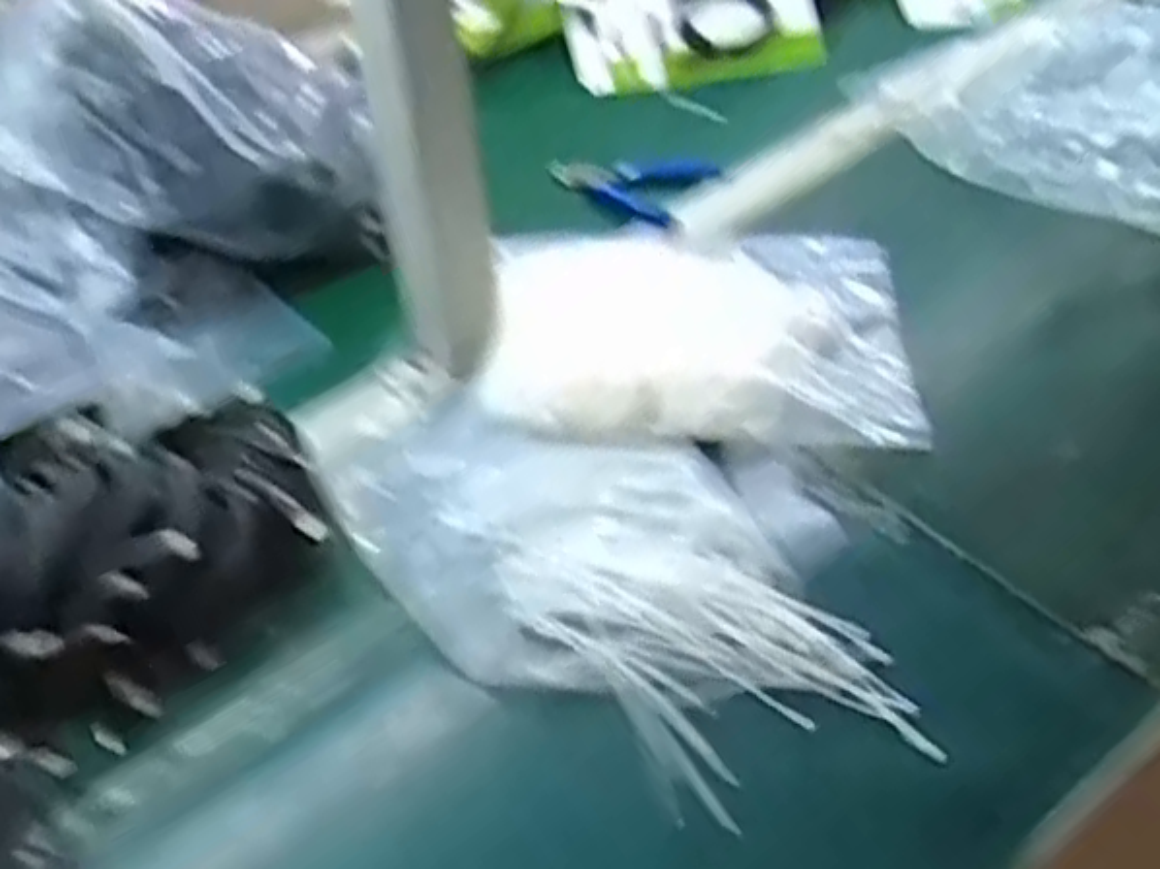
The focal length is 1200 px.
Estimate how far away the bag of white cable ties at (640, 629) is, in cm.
60.1
